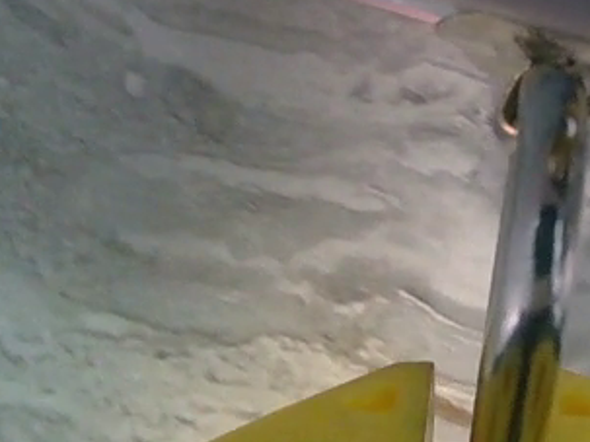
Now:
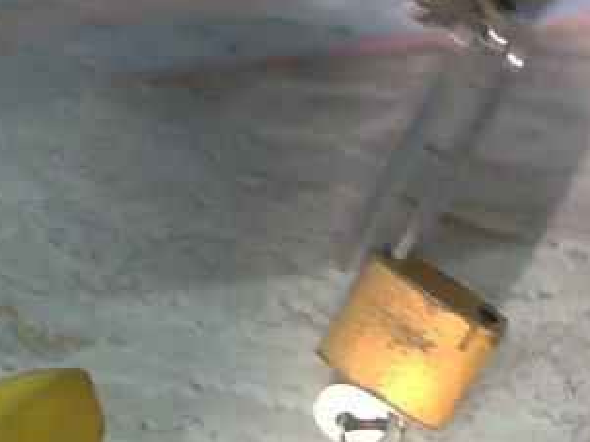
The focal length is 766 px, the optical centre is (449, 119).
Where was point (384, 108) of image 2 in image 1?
[364, 222]
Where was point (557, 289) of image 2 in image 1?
out of view
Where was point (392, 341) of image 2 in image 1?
out of view
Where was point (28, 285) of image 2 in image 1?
out of view
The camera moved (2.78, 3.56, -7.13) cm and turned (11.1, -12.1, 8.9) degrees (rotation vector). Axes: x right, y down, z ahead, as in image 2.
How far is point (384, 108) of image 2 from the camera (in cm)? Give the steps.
Same point in image 1: (364, 222)
Lens distortion: small
Without the rotation = (364, 222) rotated by (-11.1, 12.1, -8.9) degrees = (556, 379)
Parallax in y = 379 - 108 = 271 px
Pixels from centre = 379 - 119 = 260 px
Depth = (focal length · move down - pixels from centre · move ahead) / parallax = (766 · 3.56 - 260 · (-7.13)) / 271 = (2726.96 - (-1853.8)) / 271 = 4580.76 / 271 = 16.9 cm
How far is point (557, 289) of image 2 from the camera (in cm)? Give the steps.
Same point in image 1: out of view, so can't triangulate
Estimated depth ≈ 16.5 cm
